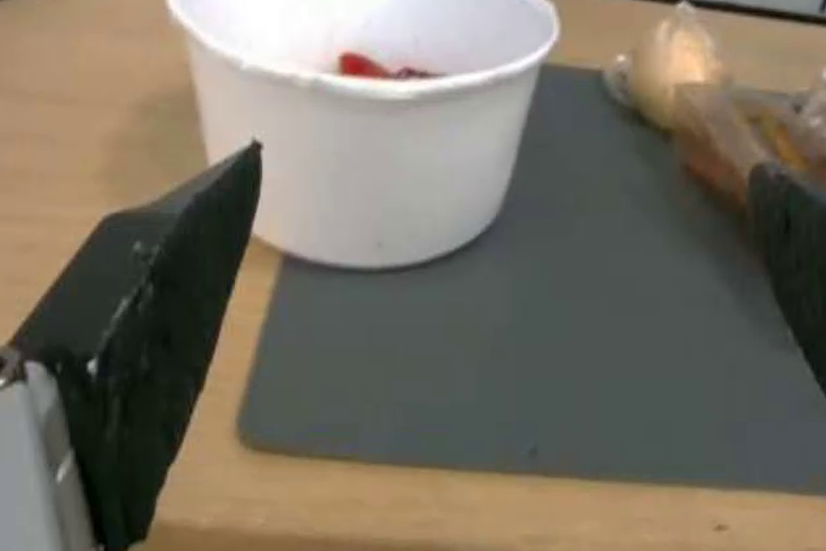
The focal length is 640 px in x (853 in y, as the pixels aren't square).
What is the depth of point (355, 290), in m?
0.345
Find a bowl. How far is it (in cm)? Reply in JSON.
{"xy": [363, 89], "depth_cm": 28.9}
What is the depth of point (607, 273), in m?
0.385
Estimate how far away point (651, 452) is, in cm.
28.9
